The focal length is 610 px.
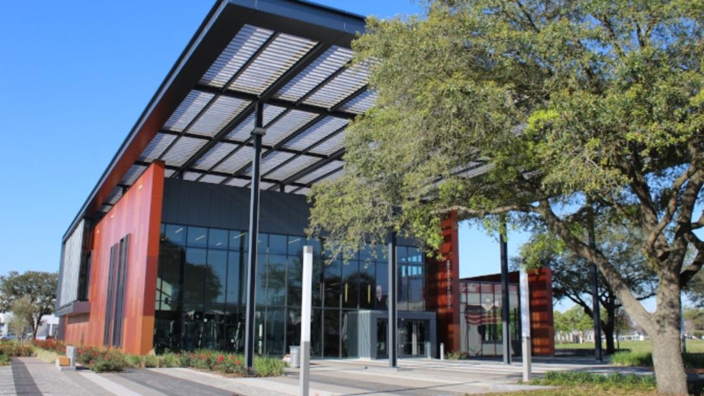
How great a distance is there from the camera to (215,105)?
76.4 ft

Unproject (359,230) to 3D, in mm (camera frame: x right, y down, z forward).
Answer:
(193, 849, 15711)

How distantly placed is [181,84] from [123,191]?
1932 centimetres

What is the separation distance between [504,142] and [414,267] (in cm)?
2556

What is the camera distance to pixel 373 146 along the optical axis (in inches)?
615

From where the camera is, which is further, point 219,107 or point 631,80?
point 219,107

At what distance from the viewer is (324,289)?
113ft

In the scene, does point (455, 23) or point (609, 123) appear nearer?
point (609, 123)

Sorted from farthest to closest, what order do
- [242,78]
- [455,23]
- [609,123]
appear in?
[242,78] > [455,23] > [609,123]

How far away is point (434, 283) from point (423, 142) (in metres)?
26.0

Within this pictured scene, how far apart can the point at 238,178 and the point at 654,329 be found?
25673 millimetres

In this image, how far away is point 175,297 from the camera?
2975 cm

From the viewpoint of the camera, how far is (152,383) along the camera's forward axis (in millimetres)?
16875

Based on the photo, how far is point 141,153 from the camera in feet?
95.4

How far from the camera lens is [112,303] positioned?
34188 mm

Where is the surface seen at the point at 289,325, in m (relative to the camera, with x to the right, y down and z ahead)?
(-3.40, 6.88, 32.91)

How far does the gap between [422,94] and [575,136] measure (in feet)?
9.98

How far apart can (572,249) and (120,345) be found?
24.0m

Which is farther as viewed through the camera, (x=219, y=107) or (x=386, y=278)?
(x=386, y=278)

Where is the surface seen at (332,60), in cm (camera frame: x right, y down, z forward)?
(-64, -446, 1972)

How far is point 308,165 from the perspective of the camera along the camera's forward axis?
1261 inches

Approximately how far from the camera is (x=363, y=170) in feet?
50.1

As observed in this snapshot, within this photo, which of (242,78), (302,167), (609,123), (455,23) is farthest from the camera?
(302,167)
